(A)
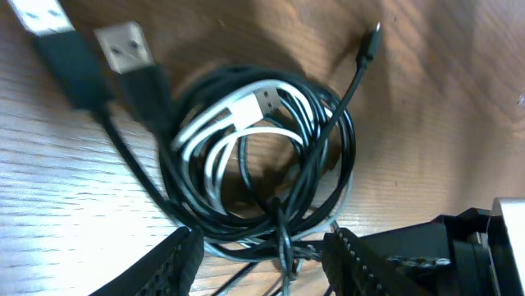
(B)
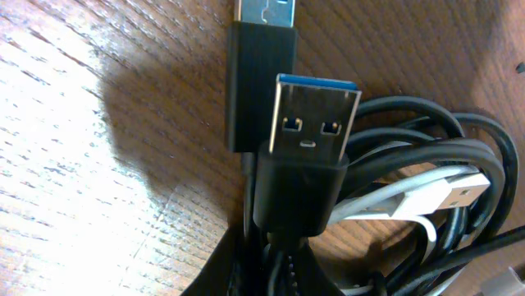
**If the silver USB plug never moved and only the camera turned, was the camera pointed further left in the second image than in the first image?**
yes

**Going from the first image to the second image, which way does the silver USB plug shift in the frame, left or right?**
right

